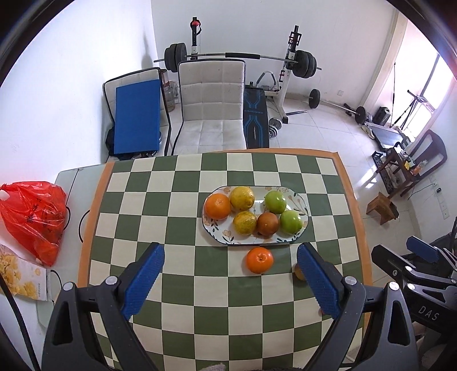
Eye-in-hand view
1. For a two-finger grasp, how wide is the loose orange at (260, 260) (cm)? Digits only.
6.4
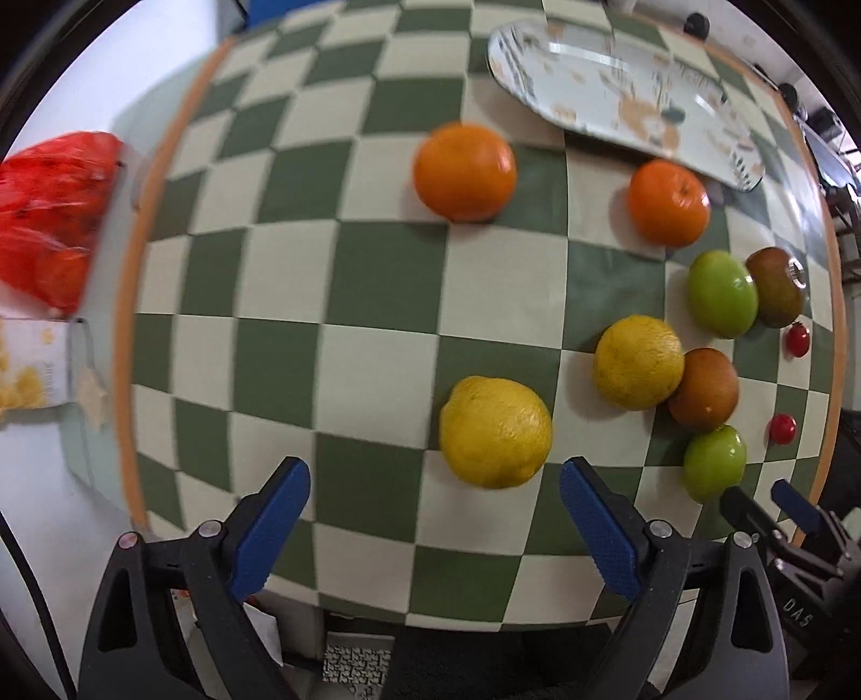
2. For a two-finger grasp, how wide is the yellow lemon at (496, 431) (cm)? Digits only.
5.7
